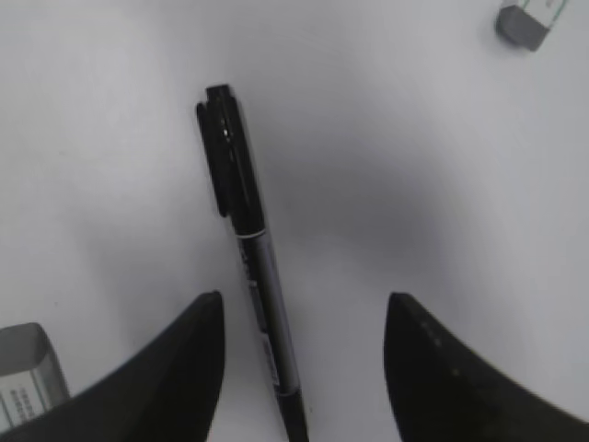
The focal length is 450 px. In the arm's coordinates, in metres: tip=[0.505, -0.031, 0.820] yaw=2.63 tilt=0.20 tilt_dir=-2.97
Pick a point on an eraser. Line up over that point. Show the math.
Eraser: at (526, 20)
Spot straight below the gripper: (283, 274)
Error right in the picture ≈ 0.076 m
Error up in the picture ≈ 0.086 m
Picture right, in the arm's axes = (cos(yaw), sin(yaw)) = (cos(2.63), sin(2.63)) = (-0.872, 0.490)
Picture up, in the arm's axes = (-sin(yaw), cos(yaw)) = (-0.490, -0.872)
Move = error right * picture right + error up * picture up = 0.076 * (-0.872, 0.490) + 0.086 * (-0.490, -0.872) = (-0.108, -0.038) m
Goal = tip + move = (0.505, -0.031) + (-0.108, -0.038) = (0.397, -0.069) m
Length of the move = sqrt((-0.108)^2 + (-0.038)^2) = 0.114 m
Lined up before moving (within 0.02 m)? 0.114 >= 0.02, so no
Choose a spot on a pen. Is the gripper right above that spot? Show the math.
Pen: at (219, 122)
Spot straight below the gripper: (283, 274)
Error right in the picture ≈ -0.021 m
Error up in the picture ≈ 0.054 m
Picture right, in the arm's axes = (cos(yaw), sin(yaw)) = (cos(2.63), sin(2.63)) = (-0.872, 0.490)
Picture up, in the arm's axes = (-sin(yaw), cos(yaw)) = (-0.490, -0.872)
Move = error right * picture right + error up * picture up = -0.021 * (-0.872, 0.490) + 0.054 * (-0.490, -0.872) = (-0.008, -0.057) m
Goal = tip + move = (0.505, -0.031) + (-0.008, -0.057) = (0.497, -0.088) m
Length of the move = sqrt((-0.008)^2 + (-0.057)^2) = 0.058 m
Lined up (within 0.02 m)? 0.058 >= 0.02, so no
